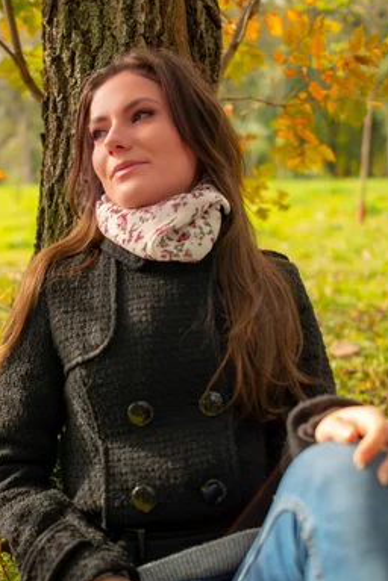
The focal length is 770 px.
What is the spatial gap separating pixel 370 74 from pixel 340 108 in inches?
5.9

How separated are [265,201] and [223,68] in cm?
57

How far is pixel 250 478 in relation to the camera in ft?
5.73

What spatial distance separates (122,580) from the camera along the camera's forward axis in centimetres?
143

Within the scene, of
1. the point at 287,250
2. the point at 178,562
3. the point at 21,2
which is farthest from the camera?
the point at 287,250

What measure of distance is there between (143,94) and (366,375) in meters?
2.28

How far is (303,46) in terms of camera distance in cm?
277

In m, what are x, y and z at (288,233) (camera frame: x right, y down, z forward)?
(1.14, -0.68, 9.44)

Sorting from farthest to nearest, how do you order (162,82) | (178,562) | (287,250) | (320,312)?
1. (287,250)
2. (320,312)
3. (162,82)
4. (178,562)

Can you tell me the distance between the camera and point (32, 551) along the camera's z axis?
150 centimetres

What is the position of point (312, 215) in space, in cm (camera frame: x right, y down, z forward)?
(174, -109, 1147)

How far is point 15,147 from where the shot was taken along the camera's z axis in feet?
88.1

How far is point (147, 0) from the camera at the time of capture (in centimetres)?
222

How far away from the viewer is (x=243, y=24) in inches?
110

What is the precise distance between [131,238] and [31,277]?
11.6 inches

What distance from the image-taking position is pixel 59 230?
2.34 meters

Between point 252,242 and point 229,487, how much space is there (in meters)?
0.60

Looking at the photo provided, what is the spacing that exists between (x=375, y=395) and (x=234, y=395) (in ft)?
6.19

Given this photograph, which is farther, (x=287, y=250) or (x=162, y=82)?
(x=287, y=250)

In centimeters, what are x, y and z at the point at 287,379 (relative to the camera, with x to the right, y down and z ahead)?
(22, 21, 184)

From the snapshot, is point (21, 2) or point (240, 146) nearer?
point (240, 146)

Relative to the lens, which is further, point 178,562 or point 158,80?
point 158,80

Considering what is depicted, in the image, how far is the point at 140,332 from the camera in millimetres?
1748
